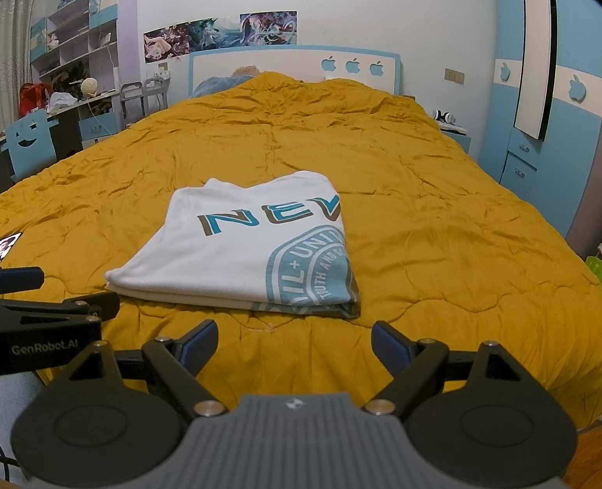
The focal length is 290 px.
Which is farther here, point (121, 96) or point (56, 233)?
point (121, 96)

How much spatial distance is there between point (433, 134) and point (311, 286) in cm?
116.0

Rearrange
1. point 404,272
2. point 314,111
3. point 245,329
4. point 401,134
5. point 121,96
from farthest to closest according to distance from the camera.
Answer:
point 121,96, point 314,111, point 401,134, point 404,272, point 245,329

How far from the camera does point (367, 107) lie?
1.41 metres

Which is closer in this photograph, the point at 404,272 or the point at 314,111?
the point at 404,272

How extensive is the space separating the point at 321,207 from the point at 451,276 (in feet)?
0.62

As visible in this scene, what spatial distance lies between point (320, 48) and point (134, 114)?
148.5 cm

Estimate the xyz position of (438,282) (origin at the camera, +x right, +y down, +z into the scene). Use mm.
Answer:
(147, 40, 285)

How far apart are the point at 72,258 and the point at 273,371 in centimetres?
30.7

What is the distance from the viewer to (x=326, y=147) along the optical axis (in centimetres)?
81.3

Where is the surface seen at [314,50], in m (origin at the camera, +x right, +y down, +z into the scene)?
(0.102, -1.399, 1.755)

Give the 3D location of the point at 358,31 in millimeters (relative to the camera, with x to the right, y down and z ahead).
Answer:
(423, -1552, 1661)

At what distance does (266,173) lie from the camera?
645 millimetres

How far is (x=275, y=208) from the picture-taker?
39.9 centimetres

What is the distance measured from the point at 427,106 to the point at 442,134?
991 mm

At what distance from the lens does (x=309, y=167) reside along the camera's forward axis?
66.4 centimetres

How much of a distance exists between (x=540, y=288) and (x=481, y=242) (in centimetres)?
11.8

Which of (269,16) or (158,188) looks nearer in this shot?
(158,188)

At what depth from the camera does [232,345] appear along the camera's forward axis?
22.5 centimetres

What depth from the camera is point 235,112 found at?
1.39 metres

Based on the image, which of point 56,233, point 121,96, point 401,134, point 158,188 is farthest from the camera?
point 121,96

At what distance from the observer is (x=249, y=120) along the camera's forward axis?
1231 millimetres

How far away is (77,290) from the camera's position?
24.9 cm
